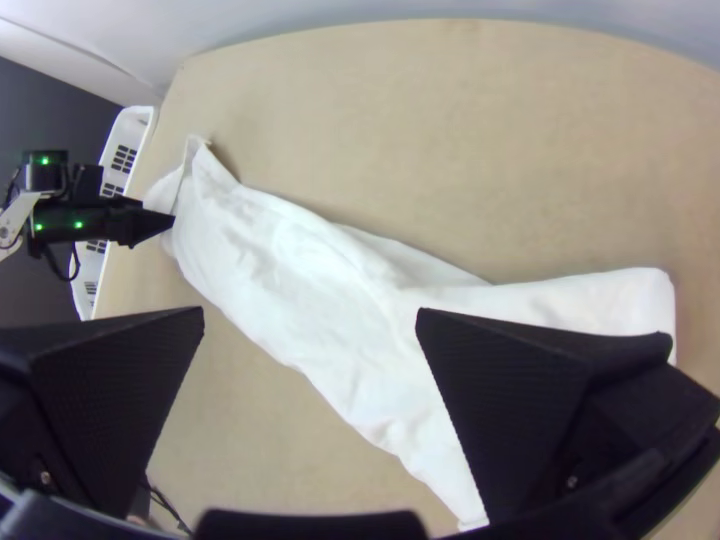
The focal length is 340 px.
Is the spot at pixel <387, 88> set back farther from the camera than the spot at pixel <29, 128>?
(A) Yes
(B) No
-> B
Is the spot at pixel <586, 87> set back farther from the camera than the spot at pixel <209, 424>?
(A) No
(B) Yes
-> A
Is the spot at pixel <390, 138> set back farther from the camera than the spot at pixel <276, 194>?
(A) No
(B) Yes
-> A
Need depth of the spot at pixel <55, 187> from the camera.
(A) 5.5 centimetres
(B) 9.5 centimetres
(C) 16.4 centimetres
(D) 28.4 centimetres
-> D
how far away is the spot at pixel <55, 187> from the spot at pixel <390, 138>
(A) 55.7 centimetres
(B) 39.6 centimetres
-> B
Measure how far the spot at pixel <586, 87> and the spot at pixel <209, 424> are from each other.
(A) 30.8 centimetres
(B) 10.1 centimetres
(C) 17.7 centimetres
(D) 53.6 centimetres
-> D
